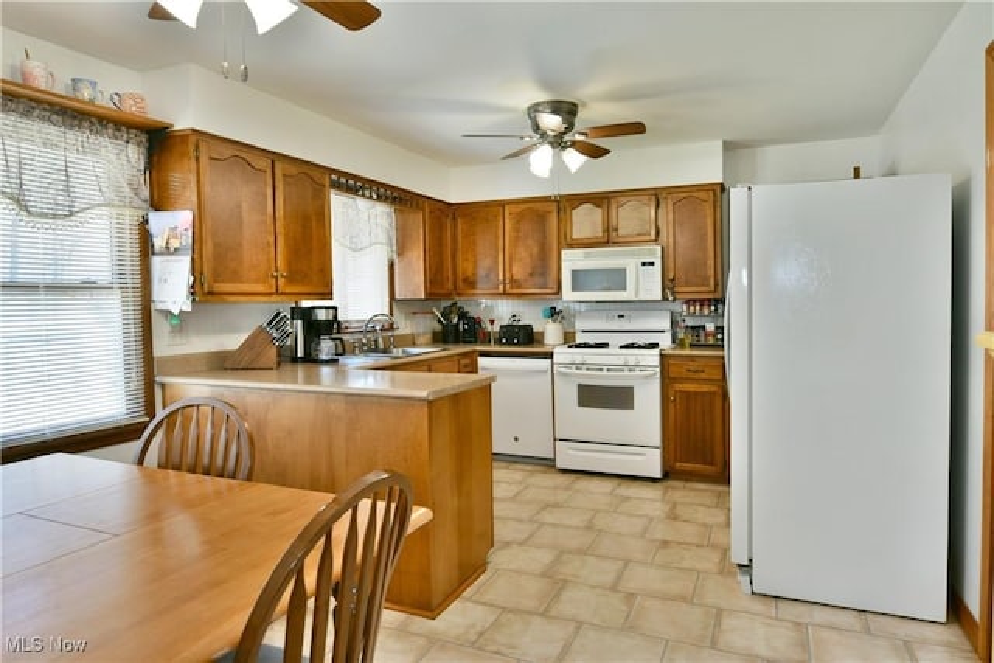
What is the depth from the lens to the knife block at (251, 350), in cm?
323.2
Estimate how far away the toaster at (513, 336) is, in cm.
511.7
